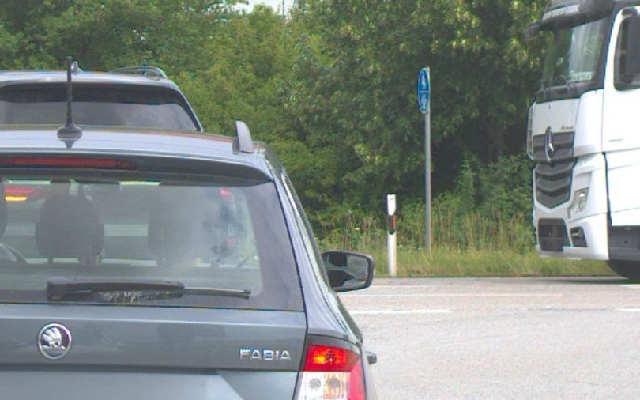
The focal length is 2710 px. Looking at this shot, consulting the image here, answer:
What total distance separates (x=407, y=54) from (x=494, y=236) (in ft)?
10.1

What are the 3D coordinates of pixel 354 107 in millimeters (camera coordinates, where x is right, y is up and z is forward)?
(545, 1449, 42662)

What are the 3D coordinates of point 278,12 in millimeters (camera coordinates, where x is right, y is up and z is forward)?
(-751, 3367, 48964)

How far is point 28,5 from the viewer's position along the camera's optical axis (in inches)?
1899

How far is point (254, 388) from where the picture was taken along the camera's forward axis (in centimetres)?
623

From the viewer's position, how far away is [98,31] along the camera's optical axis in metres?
48.0

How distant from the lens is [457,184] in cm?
4581

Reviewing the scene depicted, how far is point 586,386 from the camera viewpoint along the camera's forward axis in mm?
16027

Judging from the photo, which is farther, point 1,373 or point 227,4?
point 227,4

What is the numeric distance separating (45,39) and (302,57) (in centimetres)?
461

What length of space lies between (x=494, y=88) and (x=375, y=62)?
254cm

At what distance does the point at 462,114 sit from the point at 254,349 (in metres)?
35.9

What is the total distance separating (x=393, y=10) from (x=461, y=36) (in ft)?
3.92

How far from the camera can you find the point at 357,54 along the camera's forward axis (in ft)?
146

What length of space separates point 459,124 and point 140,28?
820cm

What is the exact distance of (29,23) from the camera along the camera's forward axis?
4800 centimetres

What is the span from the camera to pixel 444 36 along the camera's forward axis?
4130 cm

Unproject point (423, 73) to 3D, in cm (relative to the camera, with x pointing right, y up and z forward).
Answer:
(159, 194, 4188)

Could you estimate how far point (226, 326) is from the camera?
6253mm
